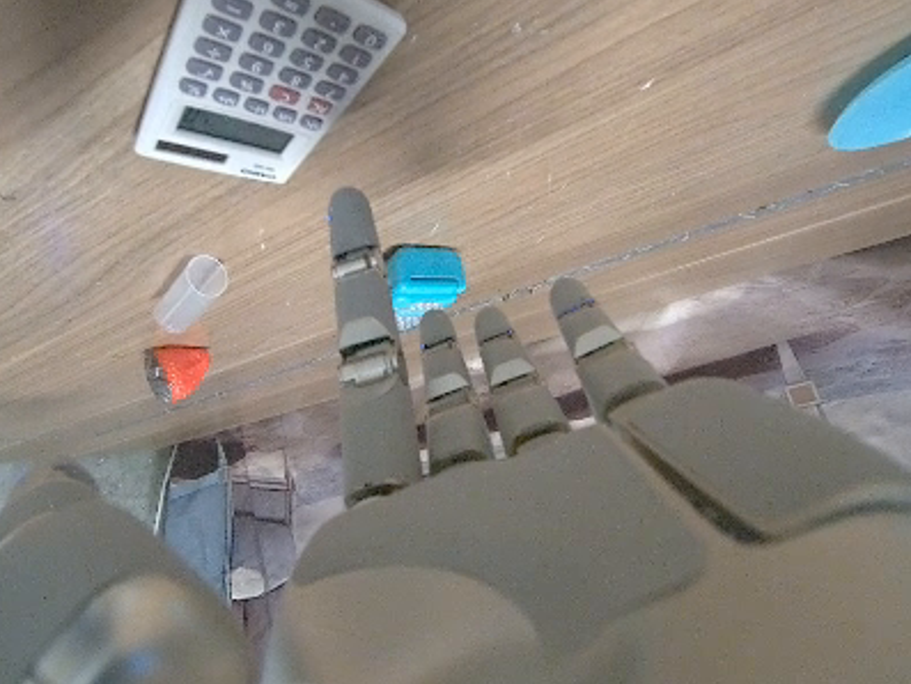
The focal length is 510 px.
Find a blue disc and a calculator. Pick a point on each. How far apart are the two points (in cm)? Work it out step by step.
Blue disc: pixel (886, 118), depth ≈ 24.6 cm
Calculator: pixel (283, 37), depth ≈ 14.2 cm
Difference in the image plane ≈ 26.5 cm
Depth difference = 24.6 − 14.2 = 10.4 cm
Total distance = √(difference in the image plane² + depth difference²) = √(26.5² + 10.4²) = 28.5 cm
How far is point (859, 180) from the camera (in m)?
0.352
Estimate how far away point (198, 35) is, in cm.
13.7
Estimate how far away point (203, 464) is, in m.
1.026
